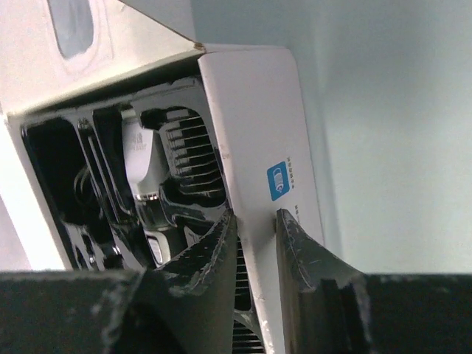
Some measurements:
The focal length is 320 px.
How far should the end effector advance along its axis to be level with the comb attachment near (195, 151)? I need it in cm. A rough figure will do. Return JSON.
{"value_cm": 3}
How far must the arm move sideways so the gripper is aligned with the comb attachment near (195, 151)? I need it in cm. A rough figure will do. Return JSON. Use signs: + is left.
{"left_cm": 3}
